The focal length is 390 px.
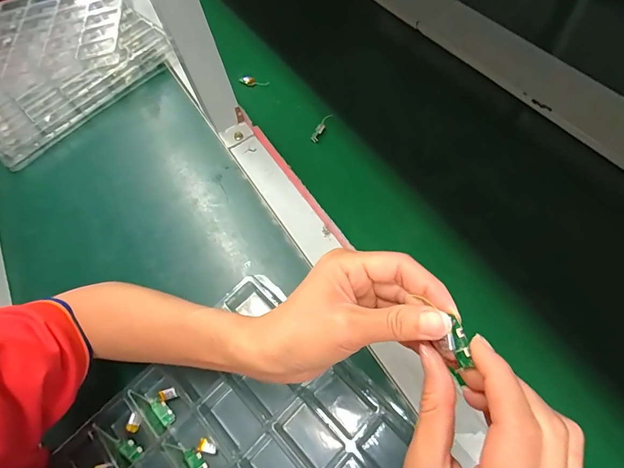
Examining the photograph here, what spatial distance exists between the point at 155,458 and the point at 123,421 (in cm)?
4.8

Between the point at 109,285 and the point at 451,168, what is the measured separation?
56.5 centimetres

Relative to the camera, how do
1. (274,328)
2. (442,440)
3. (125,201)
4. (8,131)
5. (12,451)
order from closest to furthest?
(442,440) < (274,328) < (12,451) < (125,201) < (8,131)

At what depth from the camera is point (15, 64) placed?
0.58m

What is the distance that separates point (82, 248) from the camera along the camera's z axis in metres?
0.46

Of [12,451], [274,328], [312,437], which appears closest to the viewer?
[274,328]

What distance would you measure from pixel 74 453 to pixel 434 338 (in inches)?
13.46

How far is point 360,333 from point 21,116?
0.59 m

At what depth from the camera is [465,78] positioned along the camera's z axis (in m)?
0.60

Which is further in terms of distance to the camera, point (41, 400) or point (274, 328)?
point (41, 400)

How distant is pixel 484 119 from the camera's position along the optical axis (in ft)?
2.04

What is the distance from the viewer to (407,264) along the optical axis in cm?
22.6

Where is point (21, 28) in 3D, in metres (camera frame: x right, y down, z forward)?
(-0.461, -0.326, 0.613)

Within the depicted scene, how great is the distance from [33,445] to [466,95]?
670mm

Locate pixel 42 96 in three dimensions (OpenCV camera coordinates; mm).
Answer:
(-389, -199, 558)

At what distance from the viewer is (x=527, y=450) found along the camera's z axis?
156 mm

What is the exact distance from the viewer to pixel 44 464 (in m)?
0.29

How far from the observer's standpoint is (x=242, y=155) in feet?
1.64

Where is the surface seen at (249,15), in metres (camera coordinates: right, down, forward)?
(-0.115, -0.400, 0.708)

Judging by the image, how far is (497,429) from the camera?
165 millimetres

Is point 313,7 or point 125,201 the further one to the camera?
point 313,7

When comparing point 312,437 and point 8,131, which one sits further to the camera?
point 8,131

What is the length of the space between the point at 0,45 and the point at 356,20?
0.57m
